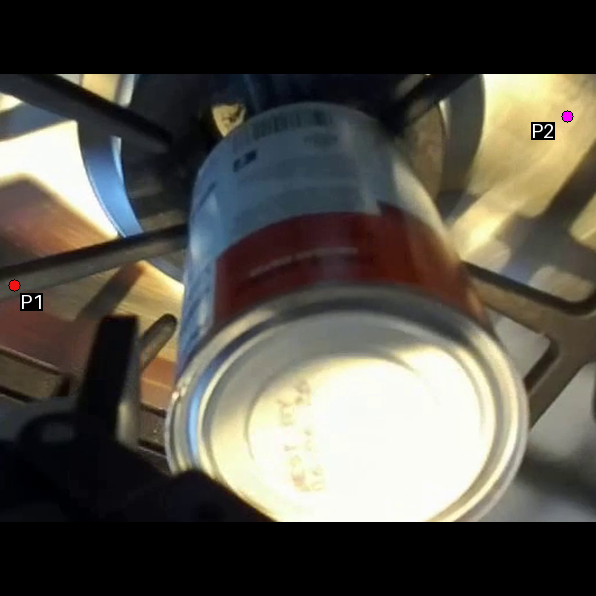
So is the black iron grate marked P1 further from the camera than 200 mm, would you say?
yes
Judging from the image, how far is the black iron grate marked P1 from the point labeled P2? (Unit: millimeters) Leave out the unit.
219
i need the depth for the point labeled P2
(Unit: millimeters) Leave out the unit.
341
